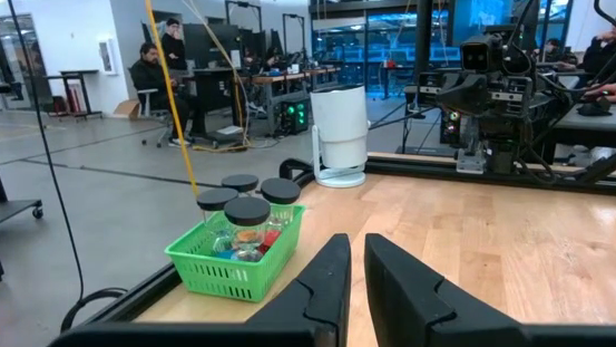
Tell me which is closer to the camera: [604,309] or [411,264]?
[411,264]

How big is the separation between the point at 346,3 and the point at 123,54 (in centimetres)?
347.5

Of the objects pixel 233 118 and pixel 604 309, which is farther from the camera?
pixel 233 118

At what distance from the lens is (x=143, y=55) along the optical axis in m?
4.487

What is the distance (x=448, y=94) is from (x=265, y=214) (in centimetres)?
33.5

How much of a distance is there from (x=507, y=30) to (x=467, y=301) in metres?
0.643

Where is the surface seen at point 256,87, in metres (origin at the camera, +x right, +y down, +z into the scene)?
(-0.667, -1.120, 4.783)

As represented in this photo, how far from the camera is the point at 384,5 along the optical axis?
16.040ft

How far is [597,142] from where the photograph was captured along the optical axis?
88.2cm

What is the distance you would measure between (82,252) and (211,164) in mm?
1566

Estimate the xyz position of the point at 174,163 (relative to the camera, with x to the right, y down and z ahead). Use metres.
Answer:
(-1.371, -0.100, 3.758)

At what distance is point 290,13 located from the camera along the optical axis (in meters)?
5.263

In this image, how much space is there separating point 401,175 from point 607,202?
1.164 feet

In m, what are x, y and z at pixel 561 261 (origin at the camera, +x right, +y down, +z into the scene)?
(0.312, 0.108, 0.427)

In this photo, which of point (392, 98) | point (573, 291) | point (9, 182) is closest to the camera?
point (573, 291)

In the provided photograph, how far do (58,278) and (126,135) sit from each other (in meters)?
3.522

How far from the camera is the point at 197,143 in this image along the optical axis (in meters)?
4.291

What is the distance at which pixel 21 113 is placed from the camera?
5.702 metres

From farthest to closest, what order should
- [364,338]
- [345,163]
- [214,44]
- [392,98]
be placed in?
[392,98], [214,44], [345,163], [364,338]

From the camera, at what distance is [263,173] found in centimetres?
321.1

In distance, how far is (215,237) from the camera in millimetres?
431

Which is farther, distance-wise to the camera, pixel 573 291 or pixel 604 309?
pixel 573 291

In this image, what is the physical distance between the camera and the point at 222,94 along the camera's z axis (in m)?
4.461
